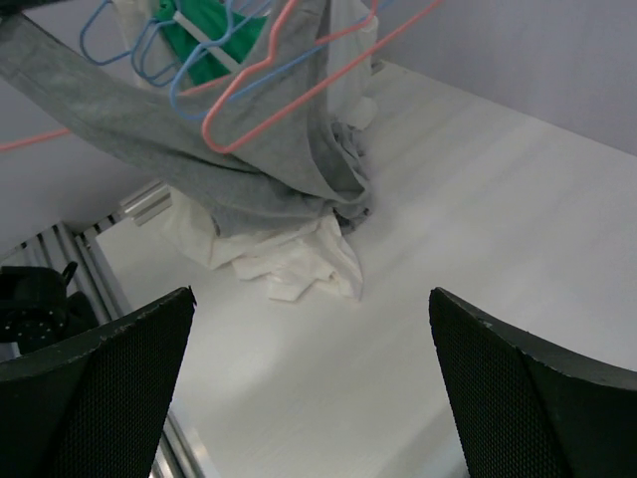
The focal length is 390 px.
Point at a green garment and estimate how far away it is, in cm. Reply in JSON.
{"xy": [211, 25], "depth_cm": 41.2}
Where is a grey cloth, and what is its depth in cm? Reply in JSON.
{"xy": [293, 176], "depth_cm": 43.9}
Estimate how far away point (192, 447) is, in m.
0.438
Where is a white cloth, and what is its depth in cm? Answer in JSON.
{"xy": [300, 258], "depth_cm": 54.4}
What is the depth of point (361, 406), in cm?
43.1
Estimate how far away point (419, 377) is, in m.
0.438
